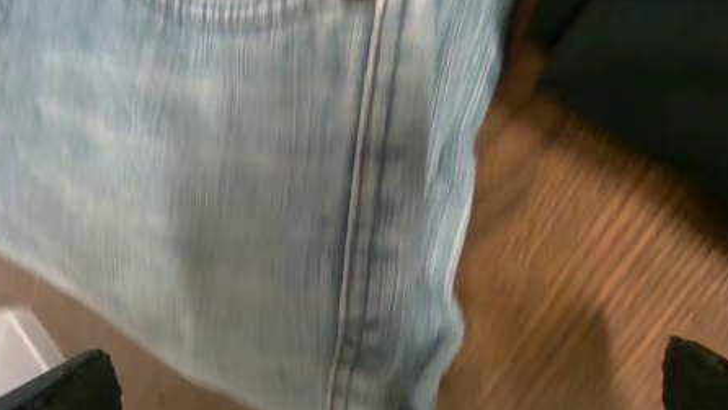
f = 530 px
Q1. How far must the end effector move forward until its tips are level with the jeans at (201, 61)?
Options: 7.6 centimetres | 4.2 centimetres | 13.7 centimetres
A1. 7.6 centimetres

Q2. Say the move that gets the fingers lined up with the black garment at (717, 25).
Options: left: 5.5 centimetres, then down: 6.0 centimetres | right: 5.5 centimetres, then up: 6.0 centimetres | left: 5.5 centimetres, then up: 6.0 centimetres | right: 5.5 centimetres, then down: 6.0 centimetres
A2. right: 5.5 centimetres, then up: 6.0 centimetres

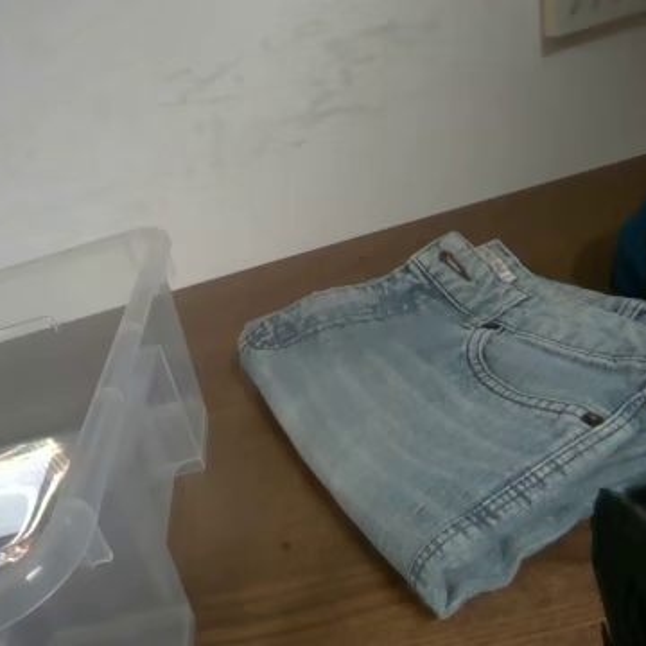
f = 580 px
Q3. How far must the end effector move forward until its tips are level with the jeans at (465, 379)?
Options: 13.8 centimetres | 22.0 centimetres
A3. 22.0 centimetres

